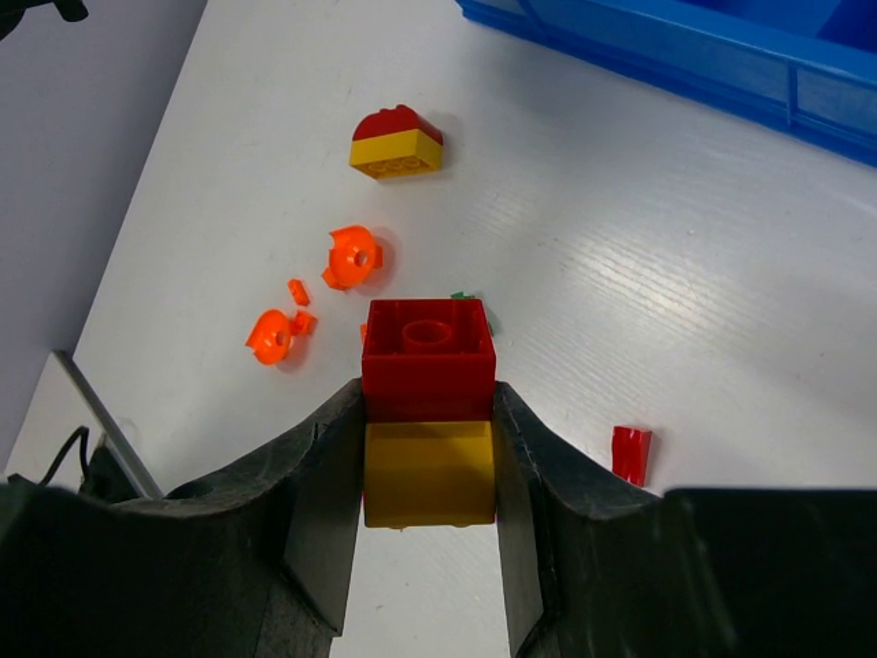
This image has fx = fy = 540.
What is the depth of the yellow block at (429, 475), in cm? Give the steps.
Physical span: about 2.4 cm
Edges: (428, 422), (430, 523)
Span in pixels = sqrt((430 - 428)^2 + (523 - 422)^2) = 101 px
Depth = focal length * physical span / span in pixels = 540 * 2.4 / 101 = 12.8 cm
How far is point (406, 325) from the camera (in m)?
0.145
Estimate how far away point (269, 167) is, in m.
0.514
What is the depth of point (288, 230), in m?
0.487
